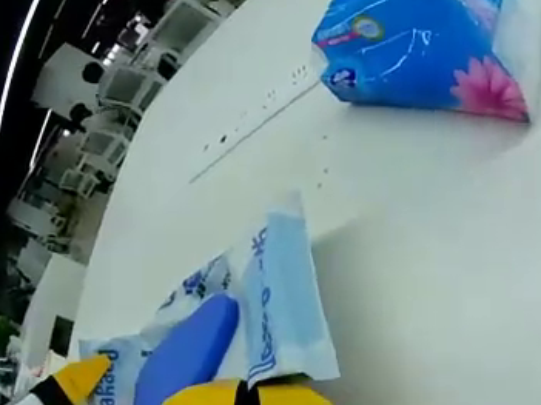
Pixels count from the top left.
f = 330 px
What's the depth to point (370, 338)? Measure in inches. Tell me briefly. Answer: Along the camera's viewing axis, point (370, 338) is 5.6 in out.
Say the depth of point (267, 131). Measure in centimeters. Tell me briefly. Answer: Point (267, 131) has a depth from the camera of 30.5 cm.
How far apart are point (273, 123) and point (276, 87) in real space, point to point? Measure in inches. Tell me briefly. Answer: The estimated distance from point (276, 87) to point (273, 123) is 2.4 in.
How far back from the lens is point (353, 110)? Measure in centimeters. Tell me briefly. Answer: Point (353, 110) is at a depth of 22.8 cm.
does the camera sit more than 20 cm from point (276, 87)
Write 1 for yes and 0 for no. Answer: 1
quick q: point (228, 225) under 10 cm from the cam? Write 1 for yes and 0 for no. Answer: 0
